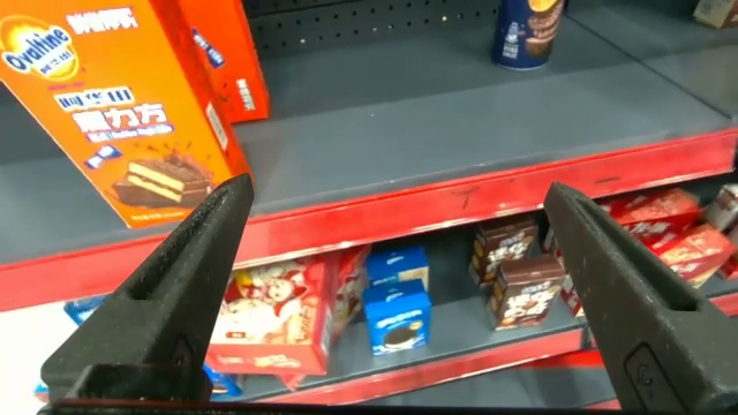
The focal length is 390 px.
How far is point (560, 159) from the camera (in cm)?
33.6
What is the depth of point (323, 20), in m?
0.48
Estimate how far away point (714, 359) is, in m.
0.07
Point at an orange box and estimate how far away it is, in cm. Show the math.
Position in the image: (115, 115)
Endpoints: (44, 129), (199, 64)
Apparent size = sqrt((199 - 44)**2 + (129 - 64)**2) = 168 px
Real size ~ 10.1 cm
Distance = focal length * real size / apparent size = 390 * 10.1 / 168 = 23.4 cm
